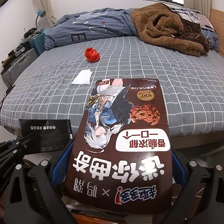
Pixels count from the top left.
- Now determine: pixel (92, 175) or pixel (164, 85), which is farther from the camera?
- Pixel (164, 85).
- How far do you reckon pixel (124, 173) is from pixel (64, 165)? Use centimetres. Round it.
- 5 centimeters.
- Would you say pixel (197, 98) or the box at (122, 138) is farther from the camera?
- Pixel (197, 98).
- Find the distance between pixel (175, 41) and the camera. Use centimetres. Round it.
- 48 centimeters.
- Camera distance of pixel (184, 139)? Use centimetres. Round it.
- 33 centimeters.
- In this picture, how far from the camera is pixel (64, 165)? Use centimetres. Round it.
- 8 centimeters.
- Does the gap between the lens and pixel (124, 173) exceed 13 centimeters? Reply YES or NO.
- NO.
